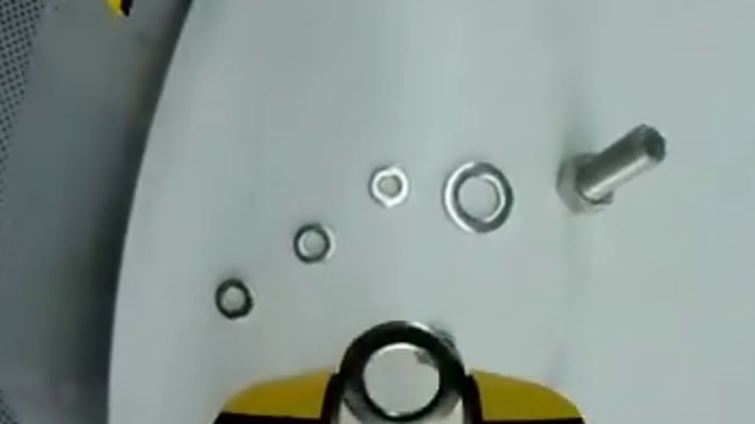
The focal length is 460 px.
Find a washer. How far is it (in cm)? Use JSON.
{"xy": [478, 171], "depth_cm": 22.5}
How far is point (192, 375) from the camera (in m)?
0.186
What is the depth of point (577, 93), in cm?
24.4
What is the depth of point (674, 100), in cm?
25.0
